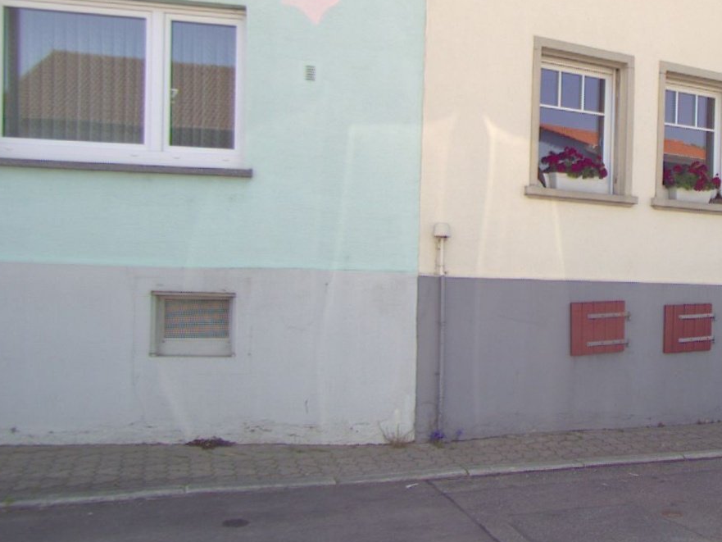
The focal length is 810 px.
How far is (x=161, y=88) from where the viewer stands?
7.19 metres

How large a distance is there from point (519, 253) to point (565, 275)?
0.50 meters

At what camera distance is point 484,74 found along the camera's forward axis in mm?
7292

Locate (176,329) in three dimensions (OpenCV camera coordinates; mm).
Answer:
(-1480, 467, 7163)

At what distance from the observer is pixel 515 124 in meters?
7.36

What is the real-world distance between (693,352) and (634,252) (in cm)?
125

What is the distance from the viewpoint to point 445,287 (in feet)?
23.5

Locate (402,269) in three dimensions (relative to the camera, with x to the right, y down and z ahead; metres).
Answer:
(0.38, -0.02, 7.07)

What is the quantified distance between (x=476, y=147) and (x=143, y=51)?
9.30ft

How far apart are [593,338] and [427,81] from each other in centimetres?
282

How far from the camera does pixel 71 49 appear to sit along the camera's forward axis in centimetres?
761

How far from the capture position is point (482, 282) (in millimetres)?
7233

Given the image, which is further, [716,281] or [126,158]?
[716,281]

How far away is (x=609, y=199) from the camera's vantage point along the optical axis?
7714 millimetres

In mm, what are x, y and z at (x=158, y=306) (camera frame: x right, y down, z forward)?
(-1628, 287, 7225)

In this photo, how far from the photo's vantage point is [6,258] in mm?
7026

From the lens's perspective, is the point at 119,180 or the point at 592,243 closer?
the point at 119,180

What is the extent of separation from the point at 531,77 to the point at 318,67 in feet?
6.29

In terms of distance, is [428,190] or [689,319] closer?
[428,190]

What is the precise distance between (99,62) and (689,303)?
5.91 m

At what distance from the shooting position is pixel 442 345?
715 cm
